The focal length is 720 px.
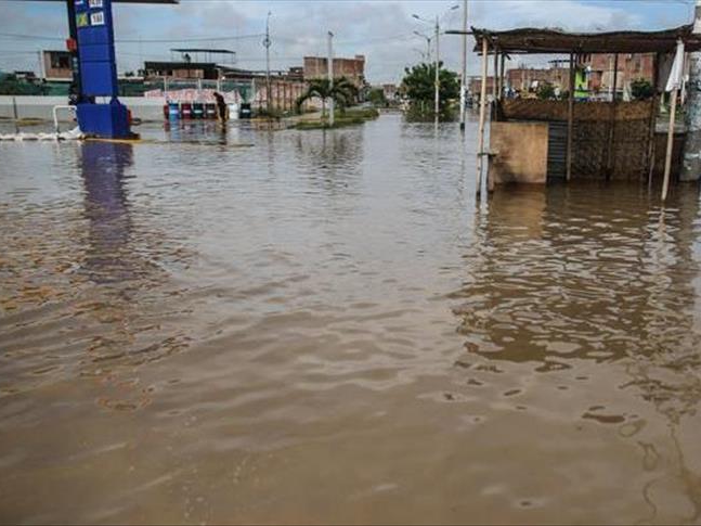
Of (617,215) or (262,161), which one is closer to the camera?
(617,215)

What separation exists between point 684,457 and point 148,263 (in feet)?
21.2

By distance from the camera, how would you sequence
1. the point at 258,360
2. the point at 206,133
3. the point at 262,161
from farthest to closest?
the point at 206,133, the point at 262,161, the point at 258,360

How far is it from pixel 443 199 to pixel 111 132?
76.6 feet

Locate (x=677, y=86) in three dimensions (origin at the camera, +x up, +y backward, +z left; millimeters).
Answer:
(3201, -13190, -5928)

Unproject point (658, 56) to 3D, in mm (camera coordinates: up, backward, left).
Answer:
(4644, -16405, -6938)

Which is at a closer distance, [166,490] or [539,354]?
[166,490]

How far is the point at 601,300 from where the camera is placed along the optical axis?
7234 mm

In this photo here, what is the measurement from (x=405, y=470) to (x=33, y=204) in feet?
38.3

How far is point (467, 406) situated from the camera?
15.8ft

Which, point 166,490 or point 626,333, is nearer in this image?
point 166,490

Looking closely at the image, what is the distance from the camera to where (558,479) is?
3.94 m

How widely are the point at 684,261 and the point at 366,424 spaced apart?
6.04 metres

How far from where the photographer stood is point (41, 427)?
4.51 metres

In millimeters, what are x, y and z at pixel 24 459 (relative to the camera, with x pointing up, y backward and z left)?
(-1128, -4112, 1877)

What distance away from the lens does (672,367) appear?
5506 mm

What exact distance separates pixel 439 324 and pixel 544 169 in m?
10.4

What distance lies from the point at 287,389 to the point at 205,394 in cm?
57

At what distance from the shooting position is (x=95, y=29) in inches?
1256

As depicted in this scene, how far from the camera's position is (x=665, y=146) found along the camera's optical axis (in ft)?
55.2

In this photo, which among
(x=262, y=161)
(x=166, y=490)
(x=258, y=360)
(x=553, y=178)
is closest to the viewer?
(x=166, y=490)

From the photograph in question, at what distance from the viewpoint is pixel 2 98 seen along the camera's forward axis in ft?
192

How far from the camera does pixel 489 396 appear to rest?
4992mm
